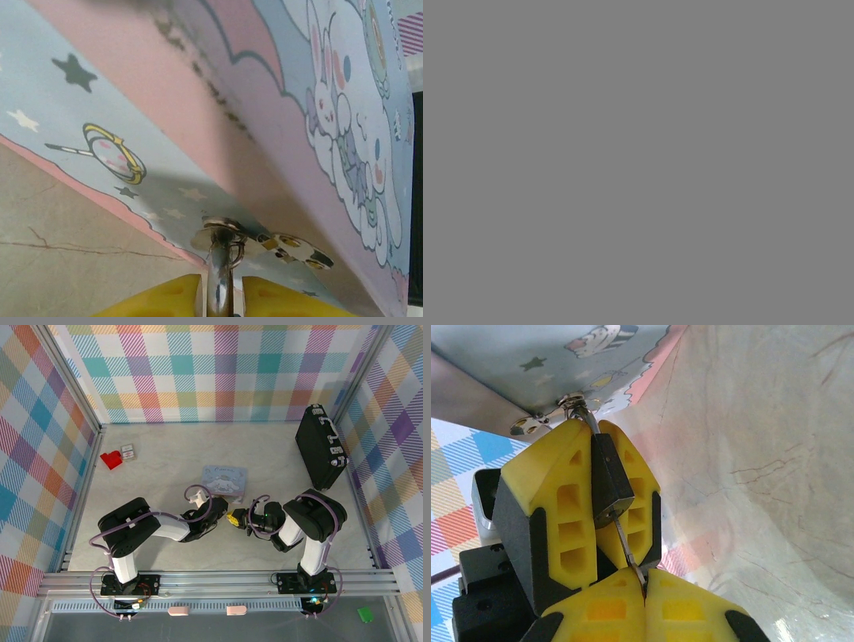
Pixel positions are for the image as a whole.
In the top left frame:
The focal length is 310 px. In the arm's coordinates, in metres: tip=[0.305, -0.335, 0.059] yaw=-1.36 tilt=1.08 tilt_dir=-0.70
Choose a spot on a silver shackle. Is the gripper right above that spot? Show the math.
Silver shackle: at (220, 262)
Going straight down, the gripper lands at: (138, 279)
Gap right in the image: about -0.014 m (measured parallel to the ground, though from here the point appears right of the landing spot)
Gap up in the image: about 0.012 m
Image right, in the arm's axes = (cos(yaw), sin(yaw)) = (cos(-1.36), sin(-1.36)) = (0.209, -0.978)
Image up, in the arm's axes = (-sin(yaw), cos(yaw)) = (0.978, 0.209)
Move = gap right * image right + gap up * image up = -0.014 * (0.209, -0.978) + 0.012 * (0.978, 0.209) = (0.009, 0.016) m
New position = tip + move = (0.305, -0.335) + (0.009, 0.016) = (0.314, -0.319) m
Distance to move = sqrt(0.009^2 + 0.016^2) = 0.018 m
Lined up (within 0.02 m)? 0.018 < 0.02, so yes
